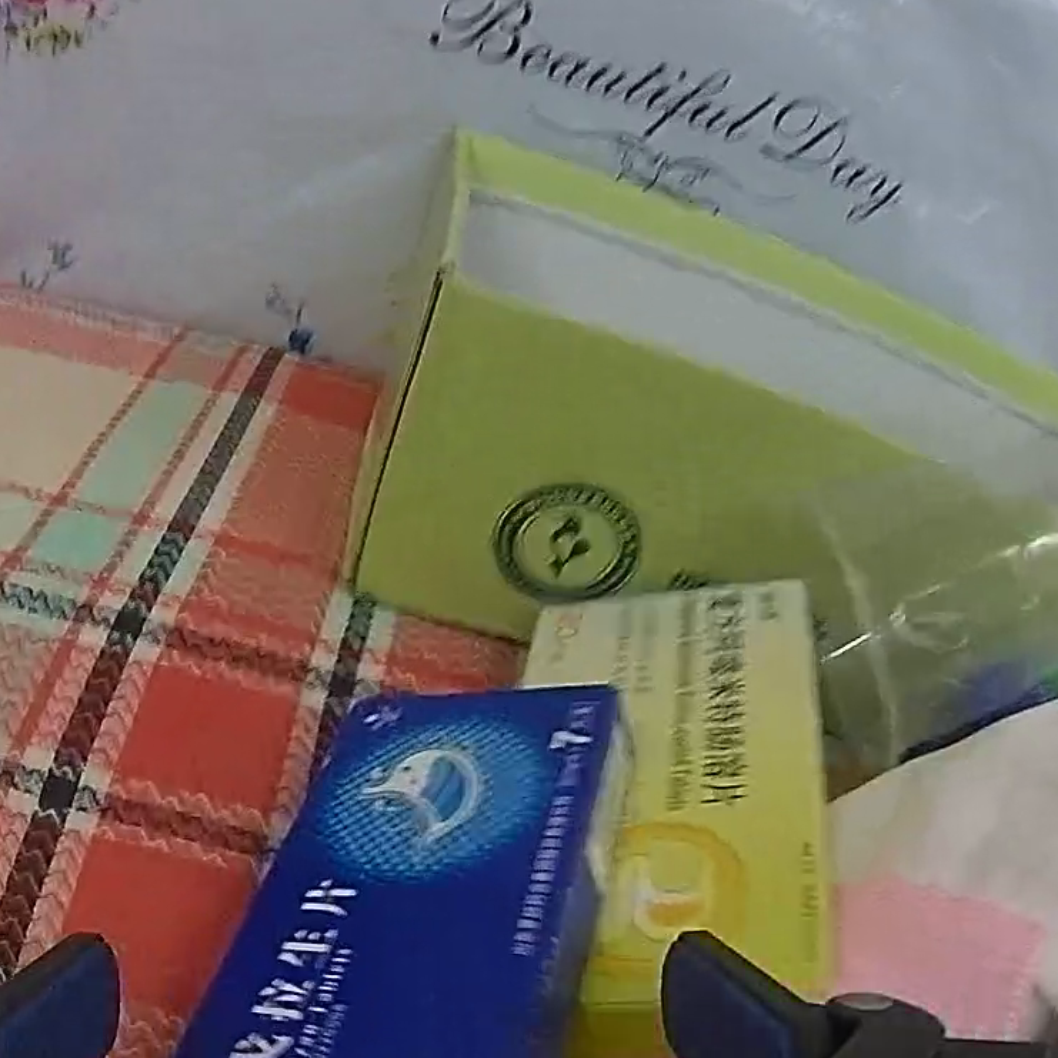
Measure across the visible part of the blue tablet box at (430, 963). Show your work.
Actual span ≈ 5.5 cm
Endpoints: (244, 919), (574, 997)
Span in the image = √((574 − 244)² + (997 − 919)²) = 339 px
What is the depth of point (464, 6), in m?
0.294
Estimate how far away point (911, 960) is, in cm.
16.3
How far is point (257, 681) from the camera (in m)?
0.236
